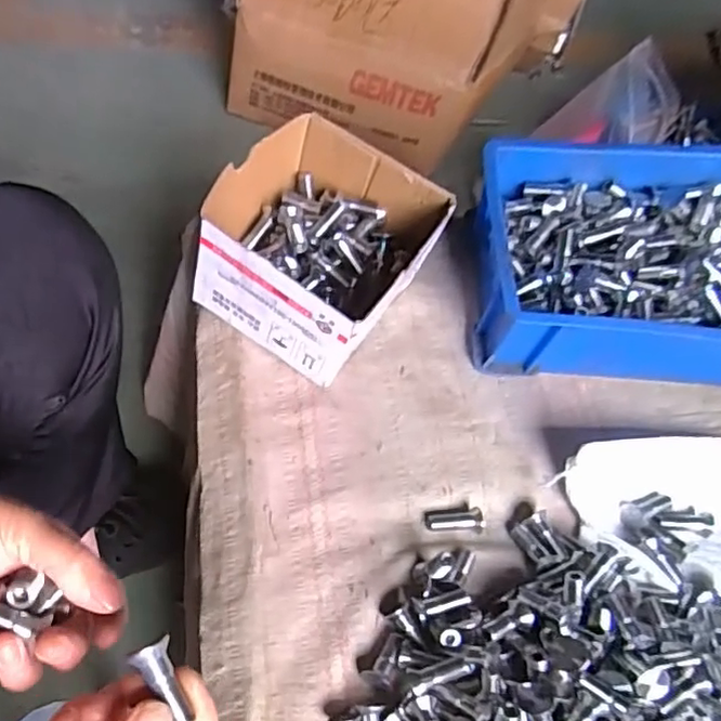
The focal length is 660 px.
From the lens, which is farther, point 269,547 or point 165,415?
point 165,415

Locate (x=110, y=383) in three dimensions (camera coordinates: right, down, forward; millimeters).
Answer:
(-177, 16, 448)

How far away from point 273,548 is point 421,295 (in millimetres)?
257

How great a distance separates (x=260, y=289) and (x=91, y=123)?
33.18 inches

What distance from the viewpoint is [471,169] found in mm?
1240

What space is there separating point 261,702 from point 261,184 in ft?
1.236

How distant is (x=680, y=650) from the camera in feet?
1.443

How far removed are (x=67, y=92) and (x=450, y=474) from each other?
39.25 inches

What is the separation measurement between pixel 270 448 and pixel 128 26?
3.442ft

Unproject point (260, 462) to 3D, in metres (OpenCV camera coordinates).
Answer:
(-0.070, 0.072, 0.449)

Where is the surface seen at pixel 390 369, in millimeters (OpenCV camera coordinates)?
(19, 11, 532)

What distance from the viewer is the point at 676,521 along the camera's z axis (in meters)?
0.520

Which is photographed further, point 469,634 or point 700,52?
point 700,52

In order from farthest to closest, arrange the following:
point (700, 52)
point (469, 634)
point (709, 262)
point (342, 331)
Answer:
point (700, 52) > point (709, 262) > point (342, 331) > point (469, 634)

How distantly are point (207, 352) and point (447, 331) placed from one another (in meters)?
0.194

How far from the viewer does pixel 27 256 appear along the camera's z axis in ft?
1.208

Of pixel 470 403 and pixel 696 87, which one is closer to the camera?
pixel 470 403

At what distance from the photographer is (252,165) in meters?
0.516

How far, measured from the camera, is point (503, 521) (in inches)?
19.29

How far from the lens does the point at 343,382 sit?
1.686 feet

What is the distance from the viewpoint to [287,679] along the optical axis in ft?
1.237

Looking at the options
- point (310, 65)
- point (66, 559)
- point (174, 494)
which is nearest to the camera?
point (66, 559)

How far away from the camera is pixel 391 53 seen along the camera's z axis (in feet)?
3.358
